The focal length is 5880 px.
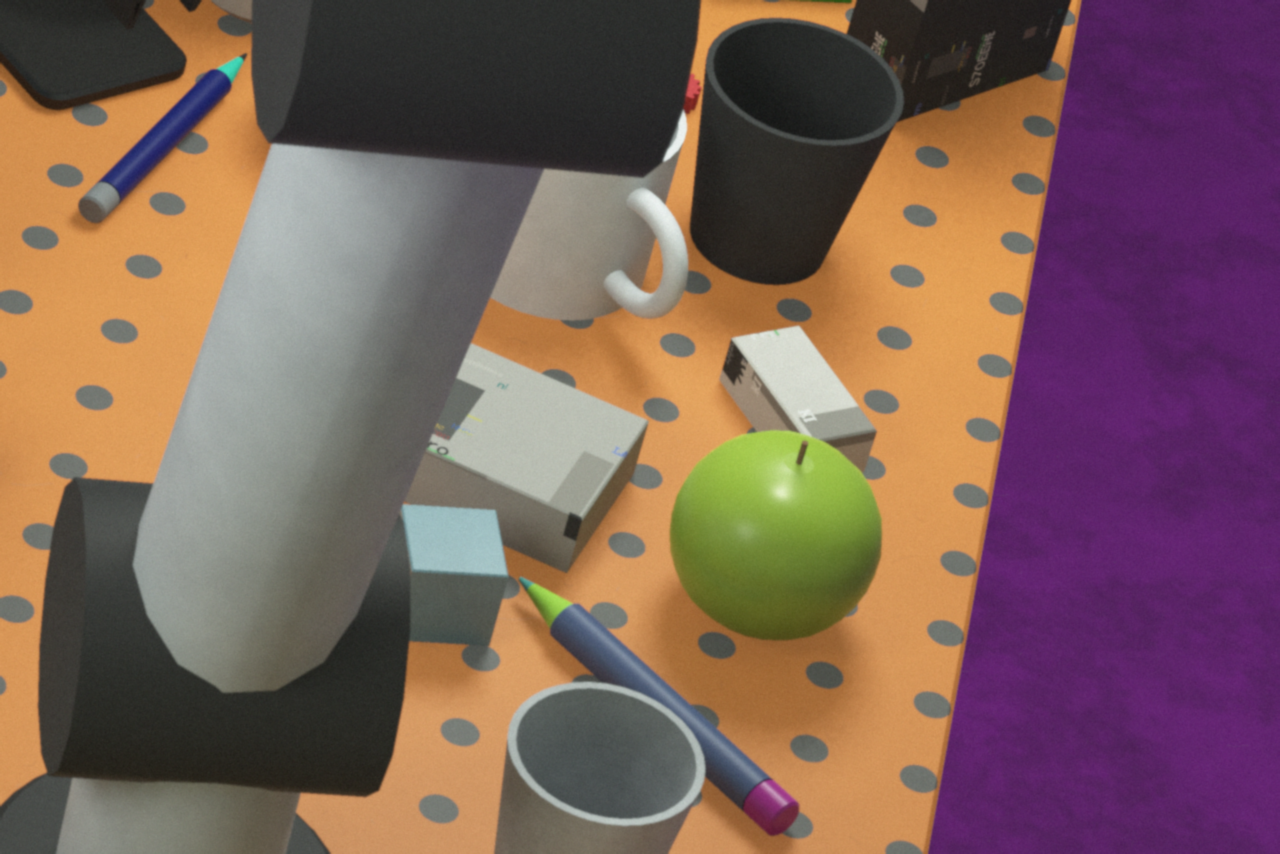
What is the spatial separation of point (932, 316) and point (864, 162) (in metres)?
0.08

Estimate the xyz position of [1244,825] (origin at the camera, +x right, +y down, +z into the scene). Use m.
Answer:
(0.371, 0.244, 3.604)

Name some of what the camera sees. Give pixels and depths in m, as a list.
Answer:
- box (795, 392): 2.294 m

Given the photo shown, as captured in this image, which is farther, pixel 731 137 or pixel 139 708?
pixel 731 137

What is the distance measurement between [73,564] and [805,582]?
1.191 feet

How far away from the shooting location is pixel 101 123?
2364mm

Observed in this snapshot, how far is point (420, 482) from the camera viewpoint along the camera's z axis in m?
2.22

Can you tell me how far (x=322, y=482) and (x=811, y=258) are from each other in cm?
62.9

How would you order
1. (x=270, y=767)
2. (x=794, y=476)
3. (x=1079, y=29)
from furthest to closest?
(x=1079, y=29) > (x=794, y=476) > (x=270, y=767)

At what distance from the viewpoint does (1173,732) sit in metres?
3.65

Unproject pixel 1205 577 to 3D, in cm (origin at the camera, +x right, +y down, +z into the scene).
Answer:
(36.3, 9.7, 377.4)

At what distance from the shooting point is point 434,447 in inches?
87.15

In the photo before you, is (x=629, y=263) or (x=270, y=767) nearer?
(x=270, y=767)

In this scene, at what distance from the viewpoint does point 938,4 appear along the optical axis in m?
2.44

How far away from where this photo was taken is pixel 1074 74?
4161 mm

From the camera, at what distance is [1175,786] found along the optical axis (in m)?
3.62

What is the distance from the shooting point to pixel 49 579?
1.95 metres

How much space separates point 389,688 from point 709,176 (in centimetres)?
50.8
